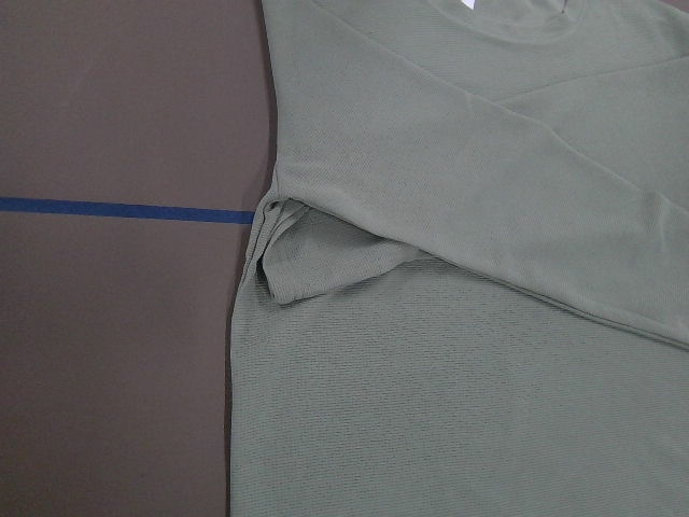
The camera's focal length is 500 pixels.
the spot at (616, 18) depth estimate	52.4 centimetres
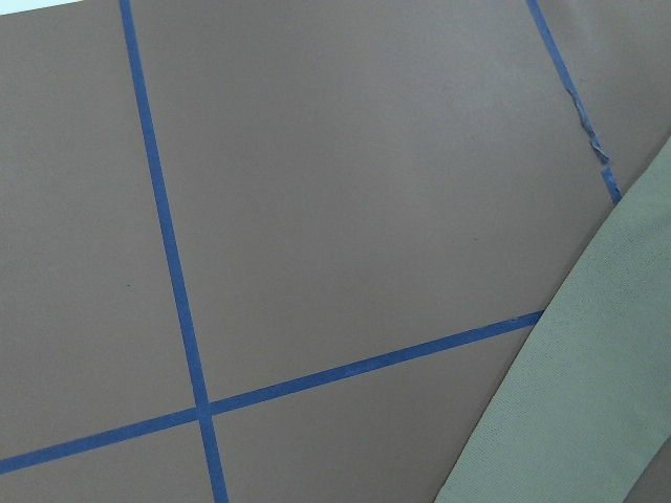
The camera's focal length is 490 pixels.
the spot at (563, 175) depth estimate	45.2 centimetres
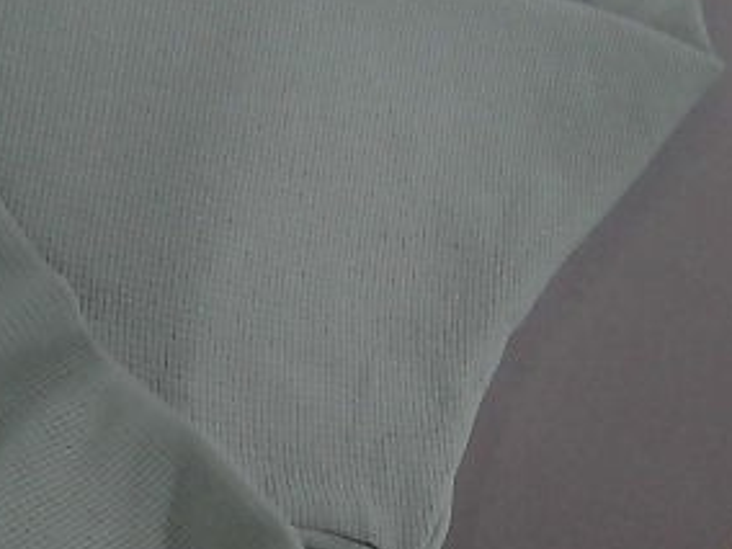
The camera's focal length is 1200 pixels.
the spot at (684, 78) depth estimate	41.8 centimetres
